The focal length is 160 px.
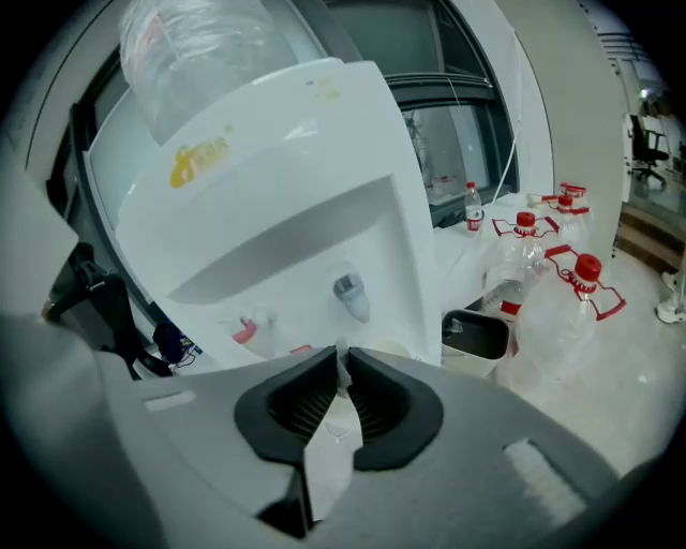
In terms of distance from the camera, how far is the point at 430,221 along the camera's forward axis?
0.131 m

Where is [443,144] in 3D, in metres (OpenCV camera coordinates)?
(0.656, -0.836, 0.807)

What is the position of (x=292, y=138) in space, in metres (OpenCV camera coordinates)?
(-0.033, -0.084, 0.084)

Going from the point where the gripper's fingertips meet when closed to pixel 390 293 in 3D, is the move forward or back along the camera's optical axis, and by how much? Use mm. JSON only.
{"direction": "forward", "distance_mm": 53}

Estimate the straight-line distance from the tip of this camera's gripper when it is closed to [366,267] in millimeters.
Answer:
72

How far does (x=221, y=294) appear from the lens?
0.419 feet

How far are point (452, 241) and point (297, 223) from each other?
69.4 centimetres

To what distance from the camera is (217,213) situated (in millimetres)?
94

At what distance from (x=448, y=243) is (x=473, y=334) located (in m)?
0.362

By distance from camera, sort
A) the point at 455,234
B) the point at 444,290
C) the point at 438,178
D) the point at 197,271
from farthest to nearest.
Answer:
the point at 438,178
the point at 455,234
the point at 444,290
the point at 197,271

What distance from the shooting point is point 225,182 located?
8.7 cm

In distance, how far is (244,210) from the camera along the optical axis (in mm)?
98

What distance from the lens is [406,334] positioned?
19.6 cm

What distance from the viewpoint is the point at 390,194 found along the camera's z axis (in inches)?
4.50

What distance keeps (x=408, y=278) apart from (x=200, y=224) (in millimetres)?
184

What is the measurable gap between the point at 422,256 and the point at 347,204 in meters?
0.087

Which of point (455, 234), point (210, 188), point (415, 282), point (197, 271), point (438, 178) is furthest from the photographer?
point (438, 178)

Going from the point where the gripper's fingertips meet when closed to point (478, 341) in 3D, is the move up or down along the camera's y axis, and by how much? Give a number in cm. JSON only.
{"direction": "down", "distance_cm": 18.3}

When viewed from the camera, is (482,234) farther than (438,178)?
No

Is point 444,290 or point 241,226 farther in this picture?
point 444,290

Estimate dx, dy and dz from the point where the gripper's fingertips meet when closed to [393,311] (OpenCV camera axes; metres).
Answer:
(0.063, -0.008, 0.067)

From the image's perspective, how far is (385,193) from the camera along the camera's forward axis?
0.113 m

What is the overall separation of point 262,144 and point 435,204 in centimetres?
111.9

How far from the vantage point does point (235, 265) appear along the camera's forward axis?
0.117 meters

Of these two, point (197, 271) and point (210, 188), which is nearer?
point (210, 188)

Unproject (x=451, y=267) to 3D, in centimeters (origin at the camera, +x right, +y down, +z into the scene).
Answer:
(38.3, -1.2, 51.3)

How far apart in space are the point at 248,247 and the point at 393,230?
0.380 ft
